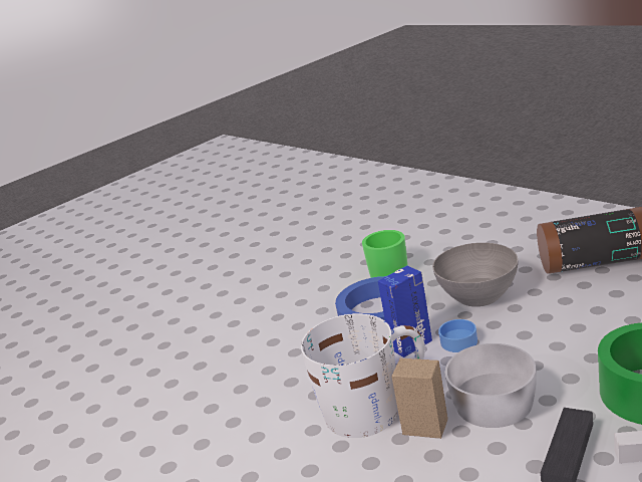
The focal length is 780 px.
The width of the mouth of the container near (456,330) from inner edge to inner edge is 4 cm.
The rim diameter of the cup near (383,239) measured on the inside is 5 cm.
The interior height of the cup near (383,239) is 5 cm.
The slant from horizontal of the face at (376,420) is 84 degrees.
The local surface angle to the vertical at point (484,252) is 17 degrees.
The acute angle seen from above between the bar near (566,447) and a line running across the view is 62 degrees.
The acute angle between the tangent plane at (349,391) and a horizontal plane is 87 degrees.
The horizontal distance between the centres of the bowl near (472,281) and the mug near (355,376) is 25 cm.
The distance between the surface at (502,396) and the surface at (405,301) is 17 cm.
